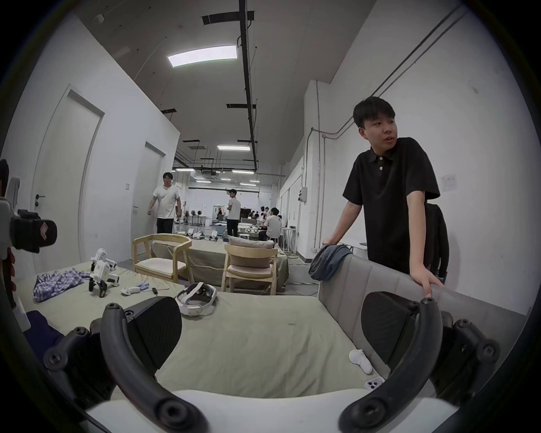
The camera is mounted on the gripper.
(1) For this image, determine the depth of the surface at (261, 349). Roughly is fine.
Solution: approximately 49 centimetres
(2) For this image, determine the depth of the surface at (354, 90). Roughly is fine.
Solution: approximately 251 centimetres
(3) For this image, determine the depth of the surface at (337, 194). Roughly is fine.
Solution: approximately 368 centimetres
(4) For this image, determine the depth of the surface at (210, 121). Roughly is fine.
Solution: approximately 602 centimetres
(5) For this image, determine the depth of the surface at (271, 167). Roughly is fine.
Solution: approximately 809 centimetres
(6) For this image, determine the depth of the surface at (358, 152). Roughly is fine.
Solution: approximately 271 centimetres
